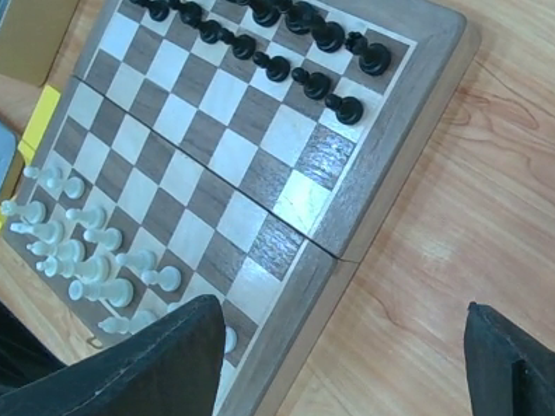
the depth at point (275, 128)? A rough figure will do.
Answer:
36 cm
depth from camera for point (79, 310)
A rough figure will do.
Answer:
45 cm
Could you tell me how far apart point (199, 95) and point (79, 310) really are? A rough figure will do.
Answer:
18 cm
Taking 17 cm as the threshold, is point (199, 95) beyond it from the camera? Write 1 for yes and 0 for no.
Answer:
1
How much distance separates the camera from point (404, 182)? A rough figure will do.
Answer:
33 cm
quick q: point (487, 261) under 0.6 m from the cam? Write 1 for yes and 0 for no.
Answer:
1
